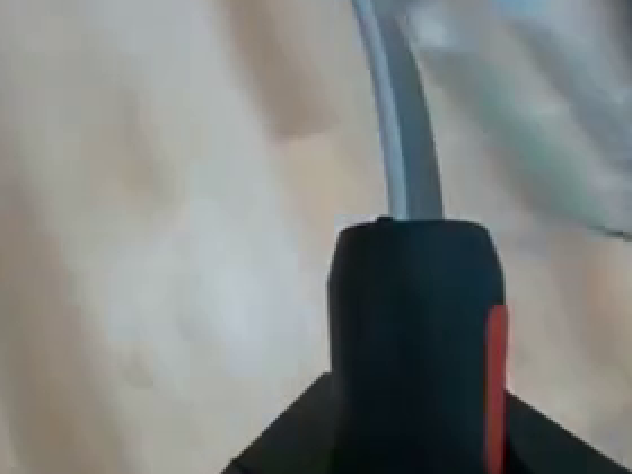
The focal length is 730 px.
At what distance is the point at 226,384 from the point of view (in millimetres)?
290

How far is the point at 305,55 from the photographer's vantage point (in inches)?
13.08

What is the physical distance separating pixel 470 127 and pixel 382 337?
0.29 metres

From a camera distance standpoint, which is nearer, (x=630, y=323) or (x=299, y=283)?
(x=299, y=283)

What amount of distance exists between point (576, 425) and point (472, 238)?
29.7cm

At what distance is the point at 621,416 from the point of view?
0.35 meters

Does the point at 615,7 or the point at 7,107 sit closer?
the point at 7,107

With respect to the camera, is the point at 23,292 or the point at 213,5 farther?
the point at 213,5

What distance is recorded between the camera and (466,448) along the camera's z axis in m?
0.07

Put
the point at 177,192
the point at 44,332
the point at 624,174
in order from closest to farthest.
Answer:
the point at 44,332 → the point at 177,192 → the point at 624,174

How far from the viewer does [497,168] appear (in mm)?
354

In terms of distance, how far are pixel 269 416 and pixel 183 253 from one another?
0.242 ft

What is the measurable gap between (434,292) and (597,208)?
1.062 ft

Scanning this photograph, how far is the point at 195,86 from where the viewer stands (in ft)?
1.02

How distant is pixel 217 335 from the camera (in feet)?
0.96

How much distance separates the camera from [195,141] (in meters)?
0.31

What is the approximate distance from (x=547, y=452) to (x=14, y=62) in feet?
0.90

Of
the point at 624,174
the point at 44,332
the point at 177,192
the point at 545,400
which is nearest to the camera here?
the point at 44,332

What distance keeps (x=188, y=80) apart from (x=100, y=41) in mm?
38

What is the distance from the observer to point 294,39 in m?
0.33

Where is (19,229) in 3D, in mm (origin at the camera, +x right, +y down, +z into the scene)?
(-111, -3, 277)

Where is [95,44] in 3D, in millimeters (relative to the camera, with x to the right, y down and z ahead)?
(-88, -77, 302)

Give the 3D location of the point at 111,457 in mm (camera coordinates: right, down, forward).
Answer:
(-76, 82, 270)
